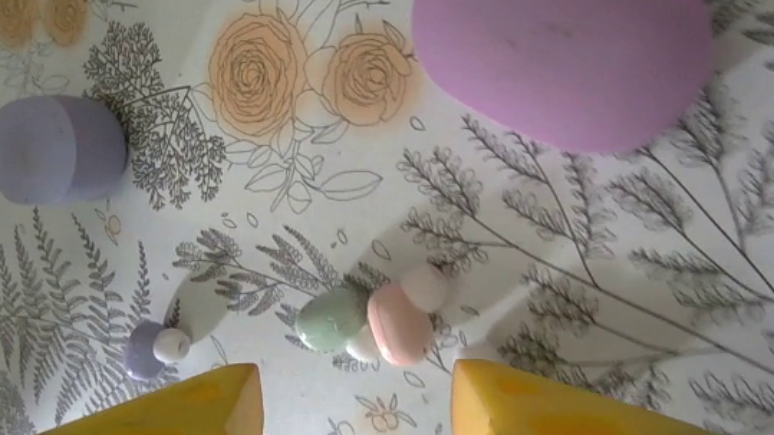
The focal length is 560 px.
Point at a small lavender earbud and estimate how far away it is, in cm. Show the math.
Pixel: (150, 351)
Edges: (146, 380), (164, 325)
Apparent span = √((164 - 146)² + (380 - 325)²) = 58 px
True span ≈ 2.1 cm
Depth = focal length × true span / apparent span = 560 × 2.1 / 58 = 20.3 cm
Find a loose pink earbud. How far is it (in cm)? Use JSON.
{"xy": [399, 323], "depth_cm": 14.3}
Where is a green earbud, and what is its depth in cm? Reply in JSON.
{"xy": [326, 320], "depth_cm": 15.5}
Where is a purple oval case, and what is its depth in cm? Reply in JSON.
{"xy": [562, 32], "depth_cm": 10.7}
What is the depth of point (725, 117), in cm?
11.5
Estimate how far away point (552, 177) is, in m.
0.134
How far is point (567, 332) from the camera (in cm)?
13.4
